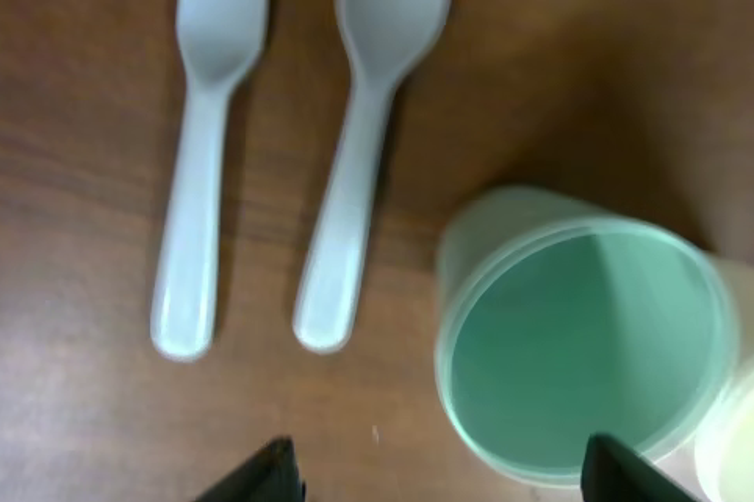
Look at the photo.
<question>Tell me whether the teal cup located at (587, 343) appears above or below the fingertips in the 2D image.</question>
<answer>Above</answer>
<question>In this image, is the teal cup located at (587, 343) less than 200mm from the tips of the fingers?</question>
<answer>Yep</answer>
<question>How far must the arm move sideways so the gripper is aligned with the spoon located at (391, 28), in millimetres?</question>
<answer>18mm to the left</answer>
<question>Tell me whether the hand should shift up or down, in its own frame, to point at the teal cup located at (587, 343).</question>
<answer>Down</answer>
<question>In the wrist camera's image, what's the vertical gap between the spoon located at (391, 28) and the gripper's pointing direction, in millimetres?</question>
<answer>74mm up</answer>
